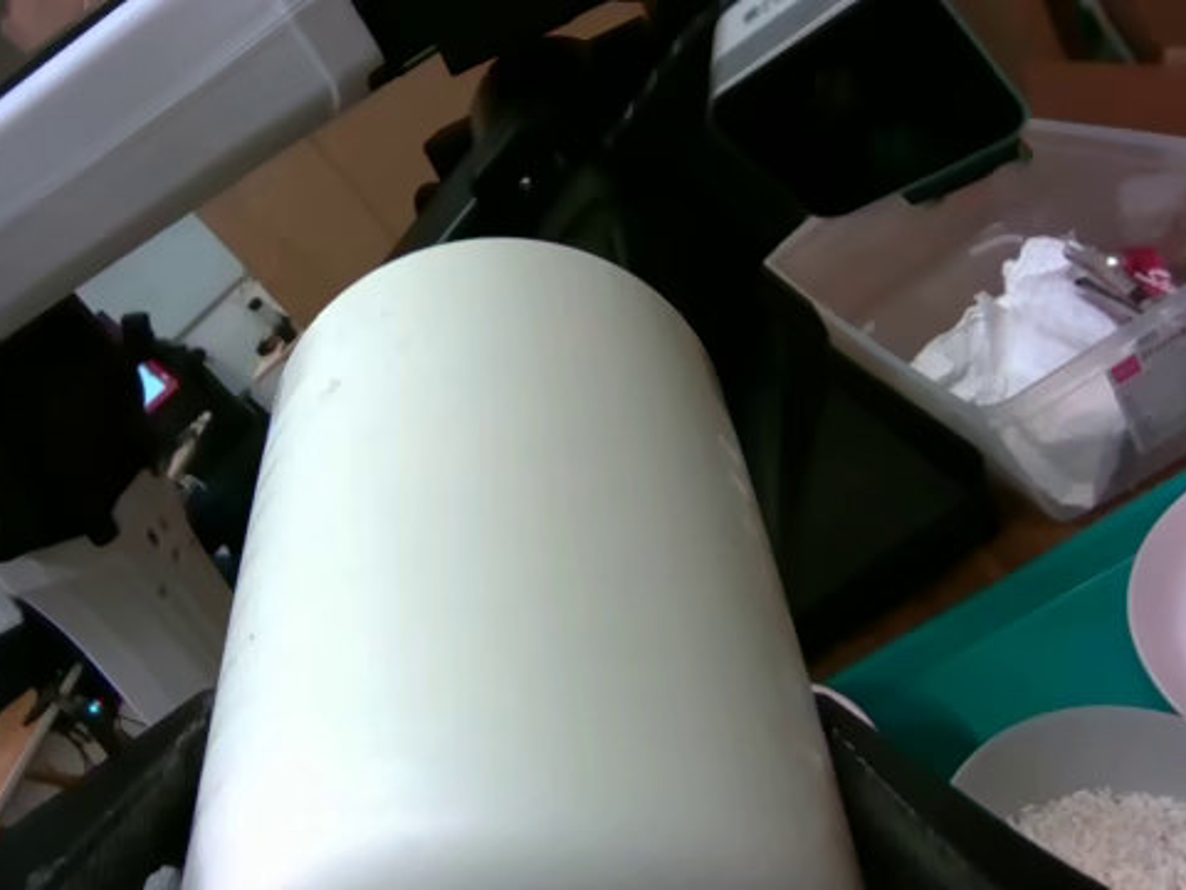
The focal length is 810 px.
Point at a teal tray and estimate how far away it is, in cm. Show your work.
Position in the image: (1026, 653)
Edge pixels: (1067, 543), (1165, 709)
Apparent size = sqrt((1165 - 1067)^2 + (709 - 543)^2) = 193 px
True size ≈ 8.9 cm
Distance from the camera = focal length * true size / apparent size = 810 * 8.9 / 193 = 37.4 cm
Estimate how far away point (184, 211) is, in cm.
24.3
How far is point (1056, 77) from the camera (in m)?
0.764
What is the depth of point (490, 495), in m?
0.074
